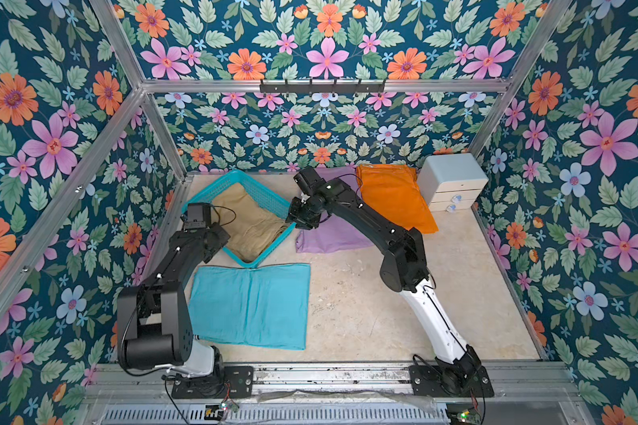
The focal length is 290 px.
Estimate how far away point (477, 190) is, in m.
1.03
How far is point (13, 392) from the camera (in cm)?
56.8
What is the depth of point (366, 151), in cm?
118.7
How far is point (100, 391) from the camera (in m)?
0.74
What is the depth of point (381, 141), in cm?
116.1
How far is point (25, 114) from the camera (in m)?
0.59
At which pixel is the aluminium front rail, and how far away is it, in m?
(127, 393), 0.739 m
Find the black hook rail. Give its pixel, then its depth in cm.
(310, 88), 94.0 cm
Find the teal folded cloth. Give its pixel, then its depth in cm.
(267, 306), 86.2 cm
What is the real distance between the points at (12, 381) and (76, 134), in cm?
53.5
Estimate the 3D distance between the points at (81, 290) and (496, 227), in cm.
130.2
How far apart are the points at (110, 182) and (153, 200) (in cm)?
23.1
